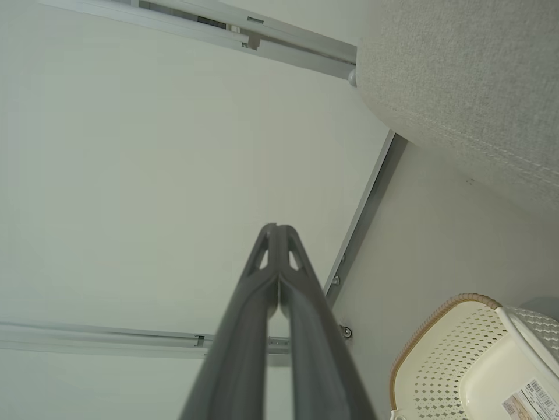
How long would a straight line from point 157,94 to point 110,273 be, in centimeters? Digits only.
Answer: 57.6
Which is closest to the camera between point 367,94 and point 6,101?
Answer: point 367,94
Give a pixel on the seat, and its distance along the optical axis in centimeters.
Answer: 508,99, 18.5 centimeters
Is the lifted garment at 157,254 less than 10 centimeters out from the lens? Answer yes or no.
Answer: not in this picture
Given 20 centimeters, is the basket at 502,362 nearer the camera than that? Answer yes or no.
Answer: no
